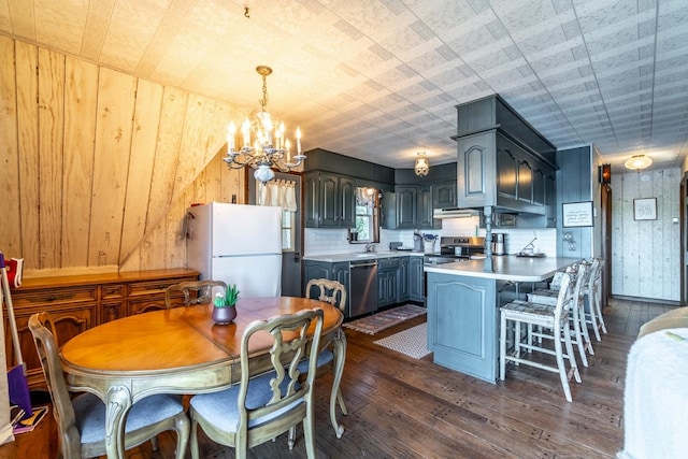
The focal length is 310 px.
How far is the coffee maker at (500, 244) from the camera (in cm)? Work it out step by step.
Opposite edges: (499, 232), (499, 255)
Real size: about 37.3 cm
Size in the image = 255 - 232 = 23 px
Distance = focal length * real size / size in the image = 310 * 37.3 / 23 = 502.7 cm
